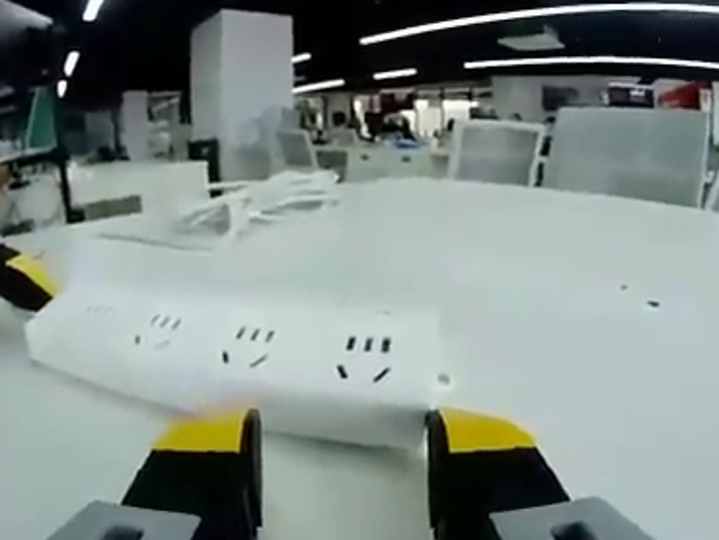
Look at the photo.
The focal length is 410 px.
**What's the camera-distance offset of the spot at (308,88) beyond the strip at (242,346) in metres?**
4.866 m

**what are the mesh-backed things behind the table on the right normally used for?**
sitting on

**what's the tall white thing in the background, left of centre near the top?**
It's a square white pillar.

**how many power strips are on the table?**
just one

